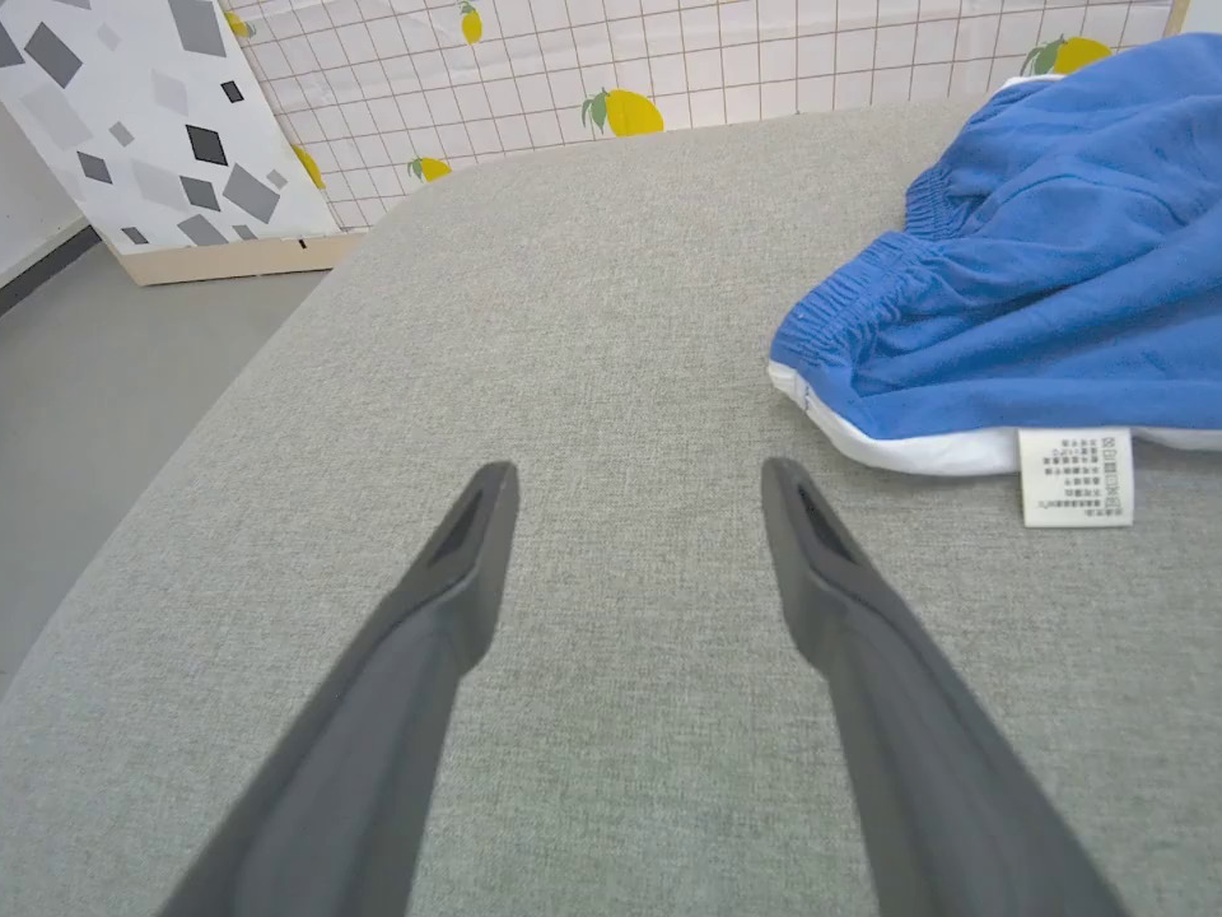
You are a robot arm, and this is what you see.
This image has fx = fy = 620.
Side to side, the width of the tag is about 3.0 centimetres.
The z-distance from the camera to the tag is 17.0 centimetres.
